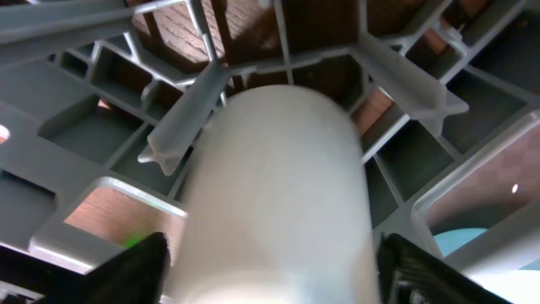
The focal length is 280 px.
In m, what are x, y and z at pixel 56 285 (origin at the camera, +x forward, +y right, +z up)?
(0.250, -0.200, -0.123)

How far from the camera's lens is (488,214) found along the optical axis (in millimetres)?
201

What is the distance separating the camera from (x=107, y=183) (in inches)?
4.66

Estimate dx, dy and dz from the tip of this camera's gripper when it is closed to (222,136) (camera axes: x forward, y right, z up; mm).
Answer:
(7, -18, 40)

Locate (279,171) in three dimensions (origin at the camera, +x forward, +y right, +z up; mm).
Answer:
(85, 2, -6)

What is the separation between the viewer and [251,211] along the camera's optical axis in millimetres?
76

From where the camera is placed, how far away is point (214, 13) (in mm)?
131

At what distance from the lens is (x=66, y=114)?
129mm

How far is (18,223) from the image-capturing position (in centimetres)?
9.2

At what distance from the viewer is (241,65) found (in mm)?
143

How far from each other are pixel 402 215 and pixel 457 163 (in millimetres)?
32

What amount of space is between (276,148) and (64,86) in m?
0.118

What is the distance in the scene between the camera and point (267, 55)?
0.468 ft

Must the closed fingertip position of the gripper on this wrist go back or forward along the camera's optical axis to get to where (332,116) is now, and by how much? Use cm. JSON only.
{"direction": "forward", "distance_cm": 1.8}

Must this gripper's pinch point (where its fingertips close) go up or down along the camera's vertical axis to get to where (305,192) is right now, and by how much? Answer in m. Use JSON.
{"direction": "up", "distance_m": 0.022}

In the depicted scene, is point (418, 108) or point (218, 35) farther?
point (218, 35)

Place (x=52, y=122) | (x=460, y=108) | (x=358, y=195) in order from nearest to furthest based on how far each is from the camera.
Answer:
1. (x=460, y=108)
2. (x=358, y=195)
3. (x=52, y=122)

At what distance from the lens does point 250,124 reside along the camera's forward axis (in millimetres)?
101

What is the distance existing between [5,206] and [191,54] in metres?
0.099

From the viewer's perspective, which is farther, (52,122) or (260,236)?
(52,122)

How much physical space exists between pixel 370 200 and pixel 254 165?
0.088m

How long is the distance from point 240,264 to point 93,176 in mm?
86

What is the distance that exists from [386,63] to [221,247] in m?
0.082

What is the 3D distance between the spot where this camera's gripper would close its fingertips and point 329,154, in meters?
0.039

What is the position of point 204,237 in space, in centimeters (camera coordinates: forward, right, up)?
(7.6, -1.9, -2.4)

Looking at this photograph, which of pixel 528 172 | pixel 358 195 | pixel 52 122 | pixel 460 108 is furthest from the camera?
pixel 528 172
